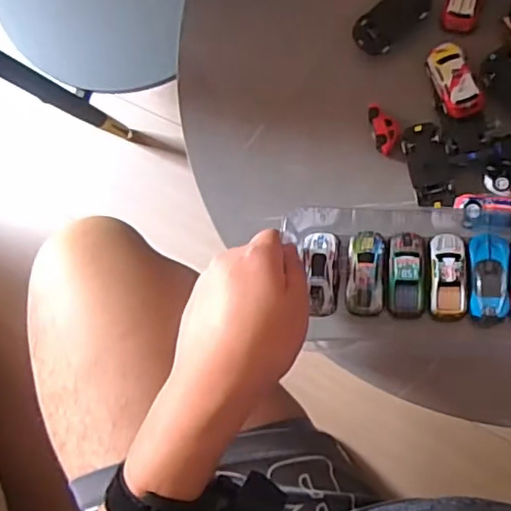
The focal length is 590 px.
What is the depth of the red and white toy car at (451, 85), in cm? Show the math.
Edges: (435, 46), (469, 117)
Physical size ≈ 5.9 cm
Size in the image = sqrt((469 - 435)^2 + (117 - 46)^2) = 79 px
Depth = focal length * physical size / size in the image = 590 * 5.9 / 79 = 44.1 cm
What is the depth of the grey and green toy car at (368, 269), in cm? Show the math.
Edges: (366, 231), (364, 316)
Physical size ≈ 6.5 cm
Size in the image = sqrt((366 - 364)^2 + (316 - 231)^2) = 85 px
Depth = focal length * physical size / size in the image = 590 * 6.5 / 85 = 45.1 cm
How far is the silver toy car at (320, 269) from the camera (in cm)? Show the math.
Edges: (320, 232), (320, 316)
Physical size ≈ 6.5 cm
Size in the image = 316 - 232 = 84 px
Depth = focal length * physical size / size in the image = 590 * 6.5 / 84 = 45.7 cm
